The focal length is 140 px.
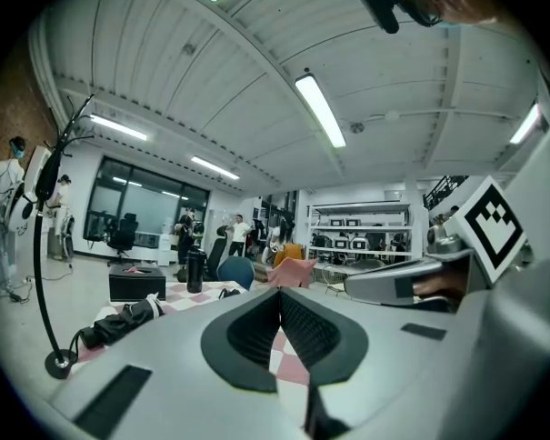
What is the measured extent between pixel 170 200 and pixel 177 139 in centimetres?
197.3

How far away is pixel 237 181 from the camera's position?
4.384 metres

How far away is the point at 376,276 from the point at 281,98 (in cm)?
217.3

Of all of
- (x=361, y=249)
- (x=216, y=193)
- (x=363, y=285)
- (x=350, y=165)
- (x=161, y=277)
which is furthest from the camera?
(x=216, y=193)

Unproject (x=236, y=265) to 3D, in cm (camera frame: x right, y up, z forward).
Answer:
(-46.3, -55.8, 159.1)

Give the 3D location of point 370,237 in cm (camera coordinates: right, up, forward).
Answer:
(187.2, -34.9, 237.1)

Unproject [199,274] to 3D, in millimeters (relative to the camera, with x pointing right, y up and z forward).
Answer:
(-338, -242, 549)

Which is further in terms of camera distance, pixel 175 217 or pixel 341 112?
pixel 175 217

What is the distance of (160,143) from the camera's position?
2.394 meters

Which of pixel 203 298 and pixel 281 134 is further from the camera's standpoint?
pixel 281 134

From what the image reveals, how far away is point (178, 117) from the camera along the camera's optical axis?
1769 mm

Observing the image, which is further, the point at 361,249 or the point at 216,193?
the point at 216,193

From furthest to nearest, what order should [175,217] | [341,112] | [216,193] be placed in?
[216,193]
[175,217]
[341,112]

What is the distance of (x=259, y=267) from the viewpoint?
375.0 cm

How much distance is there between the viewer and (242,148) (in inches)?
105.93

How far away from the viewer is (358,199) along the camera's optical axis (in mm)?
4478

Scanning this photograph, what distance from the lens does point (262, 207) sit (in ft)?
19.248

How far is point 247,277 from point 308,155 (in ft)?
8.448

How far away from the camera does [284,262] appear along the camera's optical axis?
1848 mm

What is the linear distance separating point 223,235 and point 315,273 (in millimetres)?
2222

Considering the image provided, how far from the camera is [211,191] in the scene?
443.8 centimetres

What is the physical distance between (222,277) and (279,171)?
9.642ft

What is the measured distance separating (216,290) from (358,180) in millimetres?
3452
